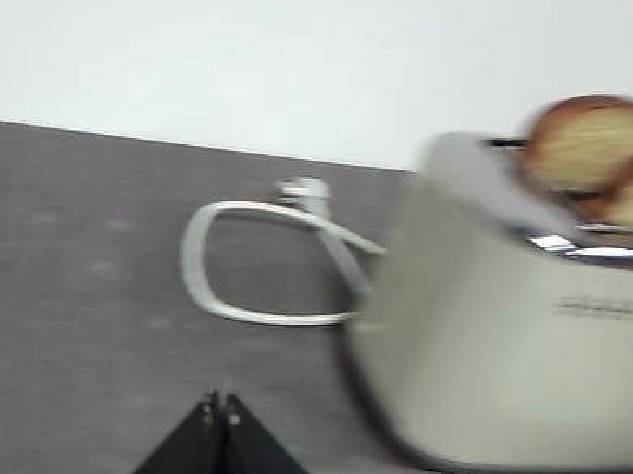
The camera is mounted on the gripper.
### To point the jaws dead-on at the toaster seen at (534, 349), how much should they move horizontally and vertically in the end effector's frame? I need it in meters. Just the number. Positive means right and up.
0.175, -0.113

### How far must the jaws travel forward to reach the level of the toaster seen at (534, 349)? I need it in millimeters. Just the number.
253

